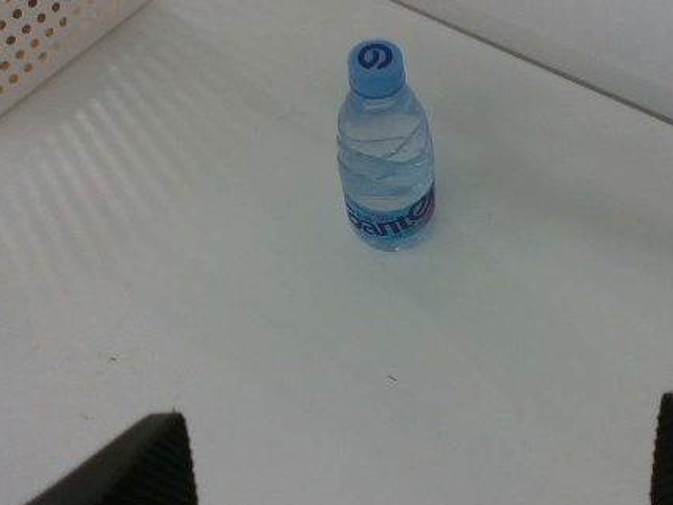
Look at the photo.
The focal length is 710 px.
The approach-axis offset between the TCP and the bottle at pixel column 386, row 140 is 35 cm.
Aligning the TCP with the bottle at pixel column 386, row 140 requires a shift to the left.
